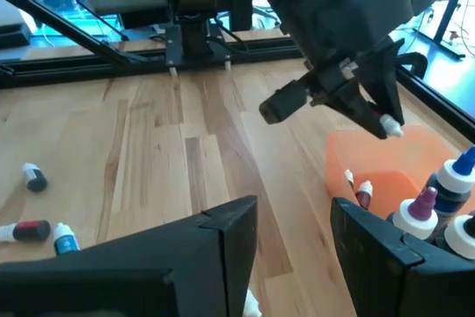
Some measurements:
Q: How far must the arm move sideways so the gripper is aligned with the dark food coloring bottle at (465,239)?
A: 121 millimeters right.
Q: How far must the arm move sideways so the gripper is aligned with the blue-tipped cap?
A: 145 millimeters right.
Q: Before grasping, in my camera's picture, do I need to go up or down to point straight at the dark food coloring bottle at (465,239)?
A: Down.
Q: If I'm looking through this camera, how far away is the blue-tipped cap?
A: 228 millimeters.
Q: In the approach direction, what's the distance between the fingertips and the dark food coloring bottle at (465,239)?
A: 65 millimeters.
